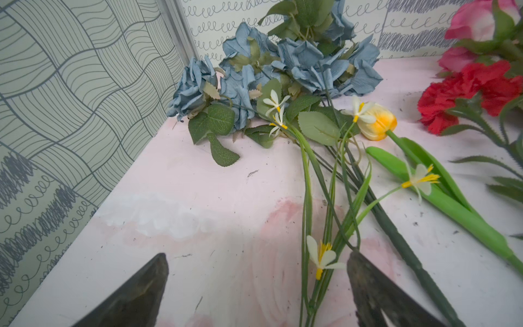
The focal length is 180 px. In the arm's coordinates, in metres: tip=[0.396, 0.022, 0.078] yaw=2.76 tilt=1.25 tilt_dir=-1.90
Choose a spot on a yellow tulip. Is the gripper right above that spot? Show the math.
Yellow tulip: at (385, 123)
Going straight down, the gripper lands at: (270, 290)
Error right in the picture ≈ 0.130 m
Error up in the picture ≈ 0.127 m
Picture right, in the arm's axes = (cos(yaw), sin(yaw)) = (cos(2.76), sin(2.76)) = (-0.928, 0.372)
Picture up, in the arm's axes = (-sin(yaw), cos(yaw)) = (-0.372, -0.928)
Move = error right × picture right + error up × picture up = 0.130 × (-0.928, 0.372) + 0.127 × (-0.372, -0.928) = (-0.168, -0.069) m
Target = tip + move = (0.396, 0.022) + (-0.168, -0.069) = (0.228, -0.047) m
Distance to move = √((-0.168)² + (-0.069)²) = 0.182 m
Lined up (within 0.02 m)? 0.182 ≥ 0.02, so no
